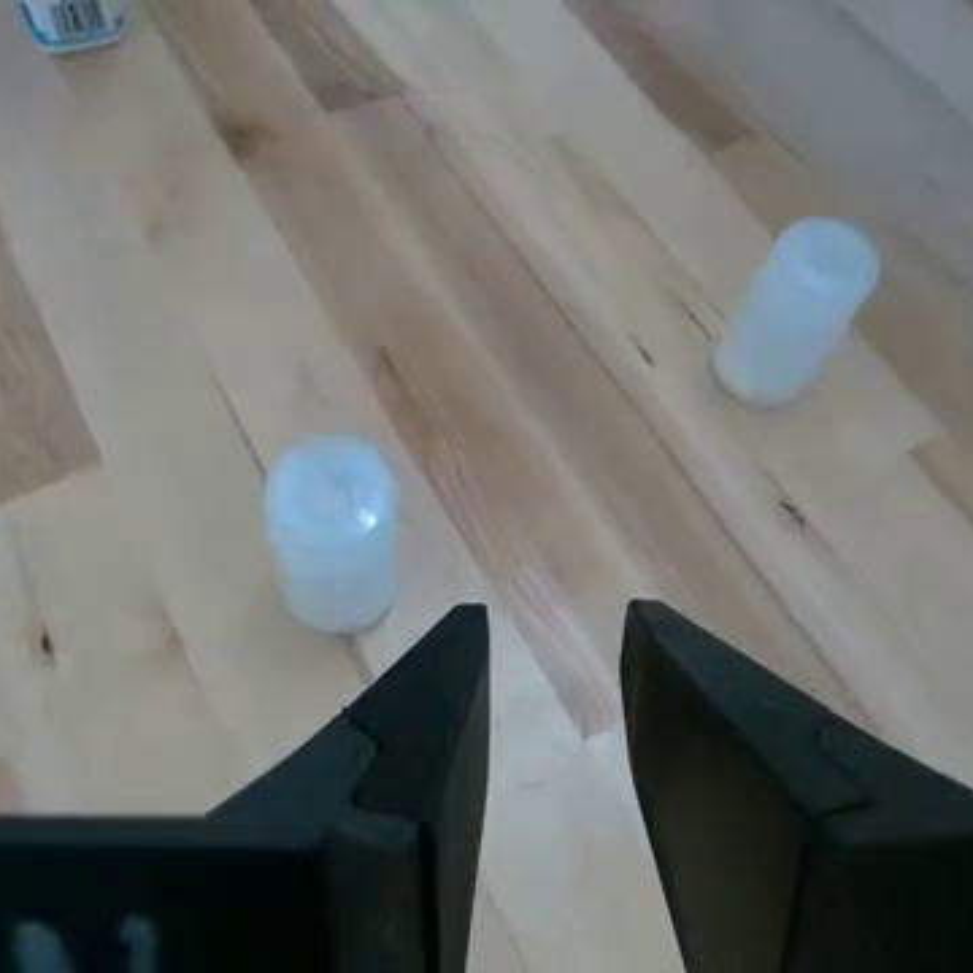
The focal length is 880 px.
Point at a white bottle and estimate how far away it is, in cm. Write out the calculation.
Pixel: (817, 282)
Edges: (745, 402), (848, 224)
Span in the image = √((848 − 745)² + (402 − 224)²) = 206 px
Real span ≈ 6.7 cm
Distance from the camera = focal length × real span ÷ span in the image = 880 × 6.7 ÷ 206 = 28.6 cm
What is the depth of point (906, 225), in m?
0.36
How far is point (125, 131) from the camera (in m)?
0.35
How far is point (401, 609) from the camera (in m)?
0.27
